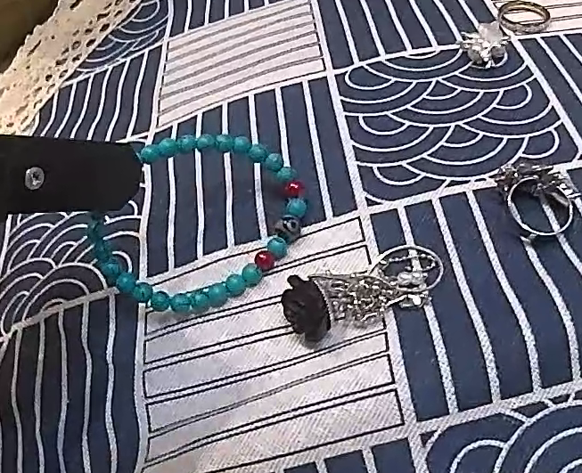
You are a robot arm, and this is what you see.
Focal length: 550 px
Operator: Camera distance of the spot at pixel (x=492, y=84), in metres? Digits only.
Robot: 0.189
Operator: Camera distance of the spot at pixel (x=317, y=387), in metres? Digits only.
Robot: 0.139
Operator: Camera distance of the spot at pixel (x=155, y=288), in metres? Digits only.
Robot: 0.176
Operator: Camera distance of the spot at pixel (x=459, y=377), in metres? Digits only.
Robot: 0.130
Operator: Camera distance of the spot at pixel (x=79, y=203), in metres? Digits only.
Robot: 0.138
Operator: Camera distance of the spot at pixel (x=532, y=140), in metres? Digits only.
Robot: 0.169
